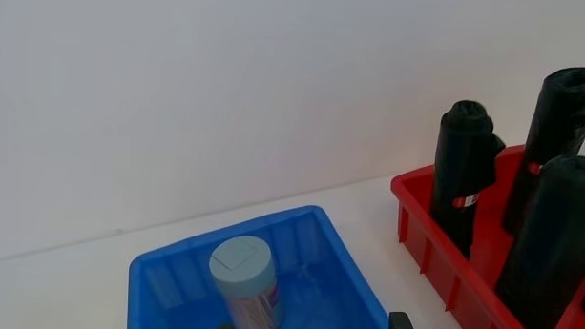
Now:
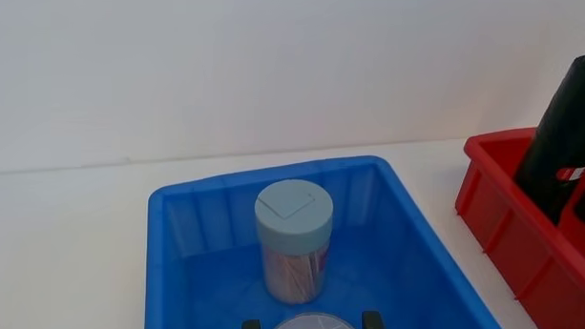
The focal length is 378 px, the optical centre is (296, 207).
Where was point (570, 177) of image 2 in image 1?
[464, 204]
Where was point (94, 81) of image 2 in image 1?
[82, 172]
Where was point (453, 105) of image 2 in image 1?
[391, 146]
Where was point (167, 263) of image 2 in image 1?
[145, 317]
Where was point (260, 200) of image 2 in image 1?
[213, 257]
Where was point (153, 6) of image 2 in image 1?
[122, 109]
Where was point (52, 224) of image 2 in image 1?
[58, 294]
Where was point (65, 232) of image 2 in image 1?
[68, 299]
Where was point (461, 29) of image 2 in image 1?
[380, 86]
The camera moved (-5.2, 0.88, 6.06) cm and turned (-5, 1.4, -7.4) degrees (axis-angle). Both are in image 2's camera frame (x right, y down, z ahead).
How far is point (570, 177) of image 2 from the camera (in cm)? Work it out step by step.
Match in image 1: (464, 204)
Lens distortion: small
With the camera's turn undone = (464, 204) rotated by (5, -1.4, 7.4) degrees = (455, 192)
Parallax in x = 455 - 570 = -115 px
Pixels from centre = 455 - 296 = 159 px
Depth = (focal length · move right - pixels from centre · move ahead) / parallax = (378 · (-5.2) - 159 · 6.06) / (-115) = (-1965.6 - 963.54) / (-115) = -2929.14 / (-115) = 25.5 cm
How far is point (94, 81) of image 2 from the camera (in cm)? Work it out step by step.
Match in image 1: (82, 172)
Lens distortion: small
With the camera's turn undone = (82, 172) rotated by (5, -1.4, 7.4) degrees = (75, 109)
Parallax in y = 109 - 81 = 28 px
Pixels from centre = 109 - 207 = -98 px
Depth = (focal length · move down - pixels from centre · move ahead) / parallax = (378 · 0.88 - (-98) · 6.06) / 28 = (332.64 - (-593.88)) / 28 = 926.52 / 28 = 33.1 cm
